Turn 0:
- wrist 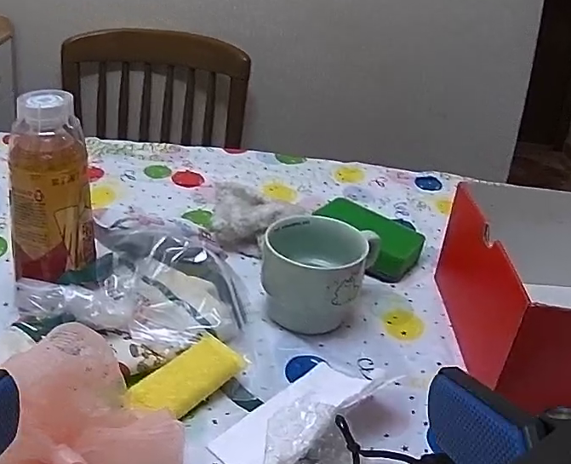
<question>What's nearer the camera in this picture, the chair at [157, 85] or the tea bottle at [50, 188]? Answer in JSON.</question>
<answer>{"estimate": "tea bottle"}</answer>
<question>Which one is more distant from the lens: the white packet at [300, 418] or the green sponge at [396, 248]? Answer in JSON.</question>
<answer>{"estimate": "green sponge"}</answer>
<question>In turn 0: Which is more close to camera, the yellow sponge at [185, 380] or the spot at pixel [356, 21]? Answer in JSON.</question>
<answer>{"estimate": "yellow sponge at [185, 380]"}</answer>
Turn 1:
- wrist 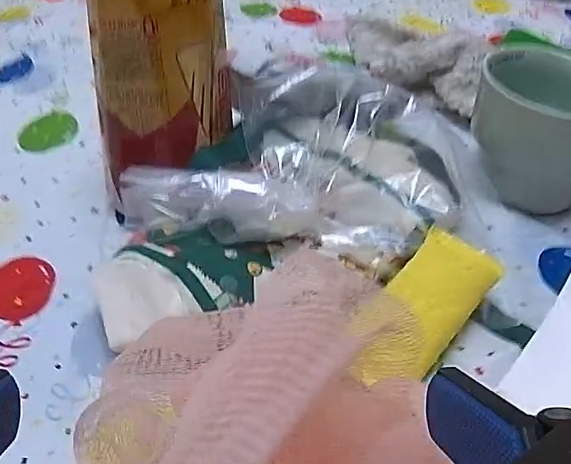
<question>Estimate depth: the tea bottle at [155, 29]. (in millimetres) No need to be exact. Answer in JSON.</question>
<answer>{"estimate_mm": 263}</answer>
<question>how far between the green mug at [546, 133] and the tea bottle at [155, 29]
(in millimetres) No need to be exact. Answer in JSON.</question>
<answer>{"estimate_mm": 200}</answer>
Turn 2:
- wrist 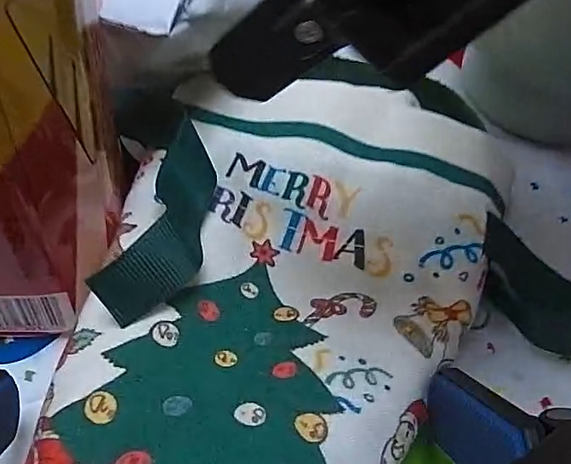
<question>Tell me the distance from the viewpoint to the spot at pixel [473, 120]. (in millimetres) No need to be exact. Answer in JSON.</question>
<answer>{"estimate_mm": 211}</answer>
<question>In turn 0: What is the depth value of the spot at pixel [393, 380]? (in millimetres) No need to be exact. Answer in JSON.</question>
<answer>{"estimate_mm": 480}</answer>
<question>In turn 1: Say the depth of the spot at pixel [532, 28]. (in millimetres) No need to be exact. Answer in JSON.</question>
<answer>{"estimate_mm": 563}</answer>
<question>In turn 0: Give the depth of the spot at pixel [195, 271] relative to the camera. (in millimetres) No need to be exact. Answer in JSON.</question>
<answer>{"estimate_mm": 522}</answer>
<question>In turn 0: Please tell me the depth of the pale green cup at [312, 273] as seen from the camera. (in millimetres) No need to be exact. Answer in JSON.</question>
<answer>{"estimate_mm": 479}</answer>
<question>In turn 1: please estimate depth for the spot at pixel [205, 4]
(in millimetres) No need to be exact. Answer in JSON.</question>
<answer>{"estimate_mm": 270}</answer>
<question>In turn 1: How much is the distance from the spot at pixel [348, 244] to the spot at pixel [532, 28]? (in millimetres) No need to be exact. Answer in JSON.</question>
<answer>{"estimate_mm": 395}</answer>
